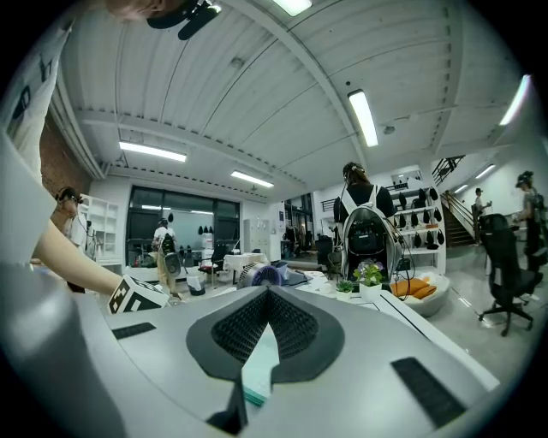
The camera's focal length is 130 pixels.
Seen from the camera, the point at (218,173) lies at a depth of 311 cm.
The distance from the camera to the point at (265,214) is 473 cm.
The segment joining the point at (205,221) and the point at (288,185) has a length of 283 cm.
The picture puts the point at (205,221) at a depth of 376 cm.
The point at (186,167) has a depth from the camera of 263 cm.
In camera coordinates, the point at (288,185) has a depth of 393 cm.
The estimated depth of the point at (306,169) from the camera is 315 cm.
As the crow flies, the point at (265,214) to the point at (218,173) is 222 cm.
